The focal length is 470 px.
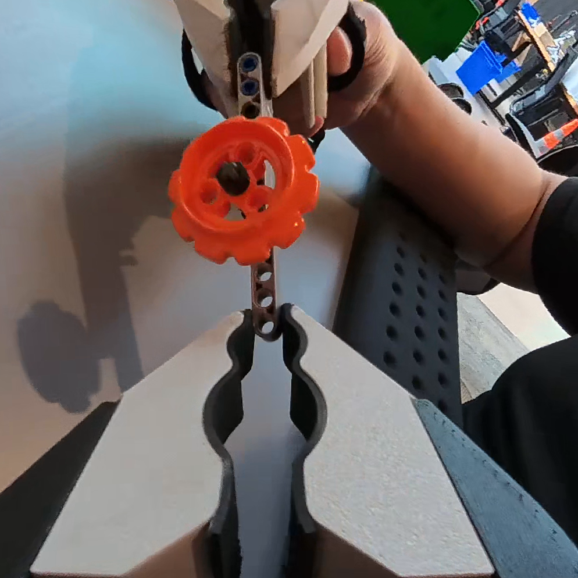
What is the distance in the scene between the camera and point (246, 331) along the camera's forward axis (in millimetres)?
125

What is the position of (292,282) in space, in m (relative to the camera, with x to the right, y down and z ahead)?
(0.001, -0.001, 0.268)

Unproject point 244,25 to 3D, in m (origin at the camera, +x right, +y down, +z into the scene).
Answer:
(-0.017, -0.096, 0.191)

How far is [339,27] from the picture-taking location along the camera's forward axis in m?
0.208

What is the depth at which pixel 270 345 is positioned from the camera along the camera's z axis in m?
0.227

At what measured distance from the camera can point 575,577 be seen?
0.197ft

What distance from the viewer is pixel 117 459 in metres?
0.077

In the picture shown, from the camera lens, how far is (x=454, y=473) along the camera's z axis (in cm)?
7.7

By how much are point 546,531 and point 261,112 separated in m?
0.128

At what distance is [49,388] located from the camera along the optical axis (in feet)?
0.477

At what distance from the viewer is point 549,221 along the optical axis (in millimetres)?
387

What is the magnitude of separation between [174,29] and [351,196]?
0.164 m

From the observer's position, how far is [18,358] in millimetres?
144

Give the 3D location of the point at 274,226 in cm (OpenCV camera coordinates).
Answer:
(-0.4, -1.4, 11.8)
